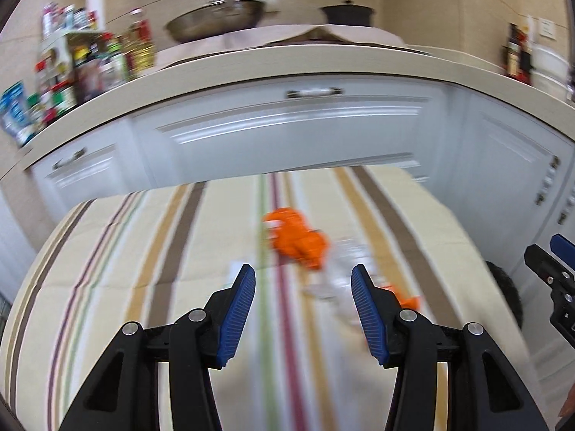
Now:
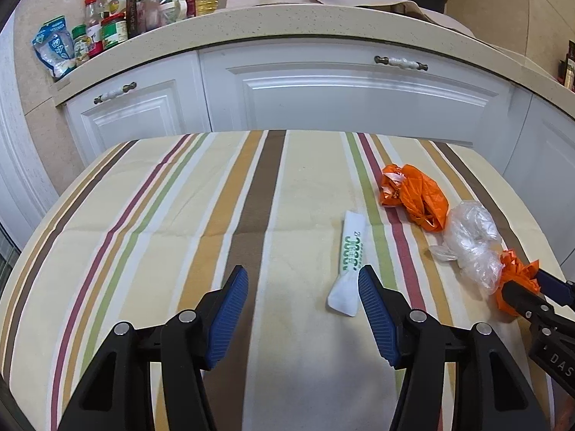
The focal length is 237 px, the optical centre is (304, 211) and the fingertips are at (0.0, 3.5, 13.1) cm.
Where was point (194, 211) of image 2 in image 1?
[131, 266]
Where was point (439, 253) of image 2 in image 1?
[313, 292]
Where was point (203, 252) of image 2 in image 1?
[134, 301]
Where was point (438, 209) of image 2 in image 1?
[313, 250]
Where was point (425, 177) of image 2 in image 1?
[297, 222]
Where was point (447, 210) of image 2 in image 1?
[323, 248]
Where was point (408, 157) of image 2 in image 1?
[313, 192]
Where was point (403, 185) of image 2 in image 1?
[282, 230]
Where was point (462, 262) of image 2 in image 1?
[334, 299]
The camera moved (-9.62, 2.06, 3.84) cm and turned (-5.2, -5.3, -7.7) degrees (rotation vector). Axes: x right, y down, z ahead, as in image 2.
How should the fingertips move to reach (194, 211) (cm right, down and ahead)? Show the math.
Match in image 1: (131, 266)
Lens distortion: too large to triangulate
Depth: about 23.2 cm
Right of the camera: about -11.7 cm
Down from the camera: about 0.0 cm
Offset = (right, down, depth) - fingertips = (-11.7, 0.0, 23.2) - (0.0, 3.5, 13.1) = (-11.7, -3.5, 10.1) cm
Between the fingers? no
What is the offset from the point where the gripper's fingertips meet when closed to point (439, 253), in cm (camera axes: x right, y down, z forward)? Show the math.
Match in image 1: (313, 292)
Lens distortion: too large to triangulate
Depth: about 17.7 cm
Right of the camera: about 11.6 cm
Down from the camera: about 3.6 cm
Offset = (right, down, depth) - fingertips = (11.6, 3.6, 17.7) - (0.0, 3.5, 13.1) = (11.6, 0.1, 4.6) cm
Between the fingers? no
